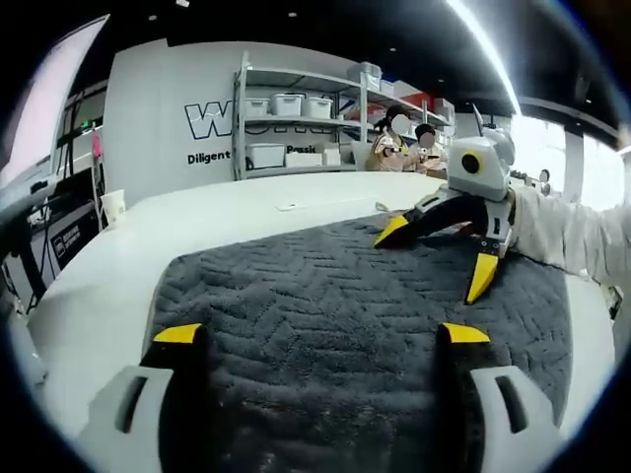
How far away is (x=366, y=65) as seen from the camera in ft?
6.926

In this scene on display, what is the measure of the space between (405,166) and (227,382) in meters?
1.931

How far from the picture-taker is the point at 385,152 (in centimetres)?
160.1

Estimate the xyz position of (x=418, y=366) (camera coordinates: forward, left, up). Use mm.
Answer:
(87, -53, -70)

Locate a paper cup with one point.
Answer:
(112, 207)

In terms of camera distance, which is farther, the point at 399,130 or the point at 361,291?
the point at 399,130

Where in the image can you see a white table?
[108, 287]

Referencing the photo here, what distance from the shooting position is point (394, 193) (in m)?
0.545

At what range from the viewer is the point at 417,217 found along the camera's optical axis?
0.722 ft

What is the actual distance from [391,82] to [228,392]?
4.667 m

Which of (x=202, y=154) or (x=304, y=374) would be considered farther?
(x=202, y=154)

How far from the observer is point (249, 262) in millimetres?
195

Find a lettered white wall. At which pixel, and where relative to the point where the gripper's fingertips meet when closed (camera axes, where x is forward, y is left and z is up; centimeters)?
(158, 118), offset (143.5, 184.8, 139.8)

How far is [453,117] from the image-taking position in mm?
3738

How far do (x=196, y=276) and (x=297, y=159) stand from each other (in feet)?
7.582

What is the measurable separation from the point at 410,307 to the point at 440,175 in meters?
1.430

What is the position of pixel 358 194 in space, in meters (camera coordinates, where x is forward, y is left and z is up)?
(0.517, -0.098, 0.105)

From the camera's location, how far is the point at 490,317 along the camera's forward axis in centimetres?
10.9

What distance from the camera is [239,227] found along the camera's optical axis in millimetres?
300
